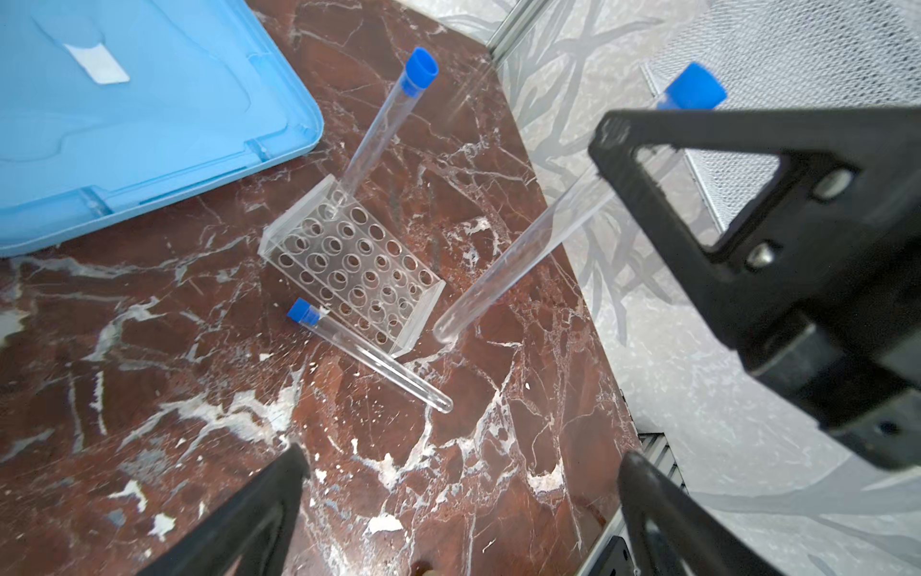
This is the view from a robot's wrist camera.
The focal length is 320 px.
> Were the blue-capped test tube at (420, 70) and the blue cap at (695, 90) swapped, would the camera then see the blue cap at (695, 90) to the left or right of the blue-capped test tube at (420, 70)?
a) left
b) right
a)
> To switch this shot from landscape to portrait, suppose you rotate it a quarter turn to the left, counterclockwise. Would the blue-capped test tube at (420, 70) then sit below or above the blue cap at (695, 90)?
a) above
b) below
b)
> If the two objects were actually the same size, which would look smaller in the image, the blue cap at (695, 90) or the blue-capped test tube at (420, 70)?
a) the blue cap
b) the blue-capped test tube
b)
